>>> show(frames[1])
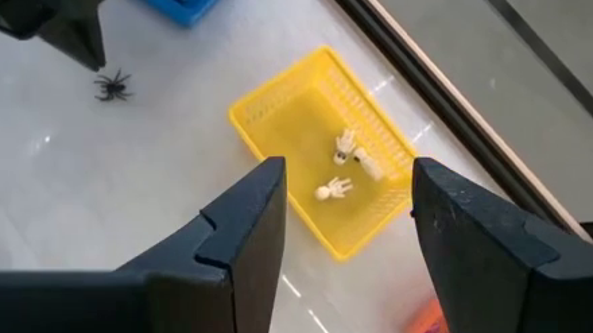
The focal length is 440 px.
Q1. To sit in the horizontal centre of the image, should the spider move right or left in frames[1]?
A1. right

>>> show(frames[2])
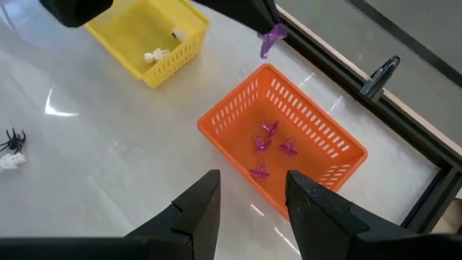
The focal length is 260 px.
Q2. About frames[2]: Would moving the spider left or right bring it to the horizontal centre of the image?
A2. right

